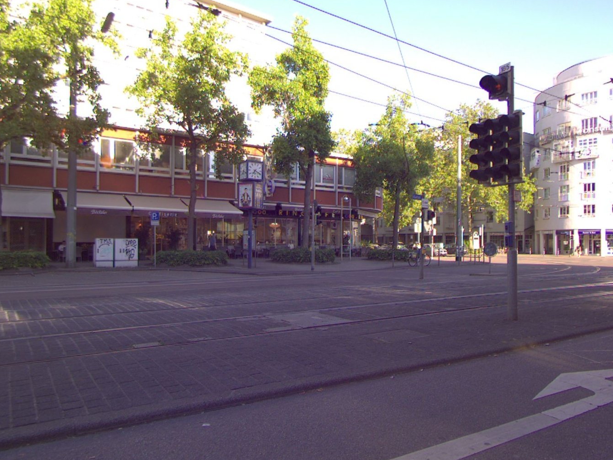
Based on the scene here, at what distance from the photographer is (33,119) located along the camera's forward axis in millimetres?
19224

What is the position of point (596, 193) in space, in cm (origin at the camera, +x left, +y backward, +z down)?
(-3790, -6044, -450)

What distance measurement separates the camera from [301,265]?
943 inches

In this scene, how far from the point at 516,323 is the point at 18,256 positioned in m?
19.7

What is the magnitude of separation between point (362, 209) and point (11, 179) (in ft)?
87.2

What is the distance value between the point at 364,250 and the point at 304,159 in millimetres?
9182

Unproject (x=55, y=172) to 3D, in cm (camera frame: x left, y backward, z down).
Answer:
(1403, -2462, -306)

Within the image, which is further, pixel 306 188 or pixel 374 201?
pixel 374 201

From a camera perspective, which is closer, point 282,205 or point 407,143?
point 282,205

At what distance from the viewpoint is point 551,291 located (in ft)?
39.6

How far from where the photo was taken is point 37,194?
23863 mm

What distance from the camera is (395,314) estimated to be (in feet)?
26.6

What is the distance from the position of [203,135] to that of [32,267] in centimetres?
1397

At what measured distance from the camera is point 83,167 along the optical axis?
25452mm

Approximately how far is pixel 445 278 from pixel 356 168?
19.5 meters

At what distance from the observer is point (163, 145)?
28421mm

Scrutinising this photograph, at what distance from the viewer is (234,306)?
345 inches

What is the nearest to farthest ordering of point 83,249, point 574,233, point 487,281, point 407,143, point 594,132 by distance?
point 487,281
point 83,249
point 407,143
point 594,132
point 574,233

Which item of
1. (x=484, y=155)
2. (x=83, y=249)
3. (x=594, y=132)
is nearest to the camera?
(x=484, y=155)

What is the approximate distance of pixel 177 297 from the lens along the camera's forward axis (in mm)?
10150

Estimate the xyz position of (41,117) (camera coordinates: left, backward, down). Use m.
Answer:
(11.04, -18.32, -4.49)

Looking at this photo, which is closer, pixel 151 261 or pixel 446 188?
pixel 151 261

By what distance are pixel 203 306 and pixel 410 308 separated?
4.03 m
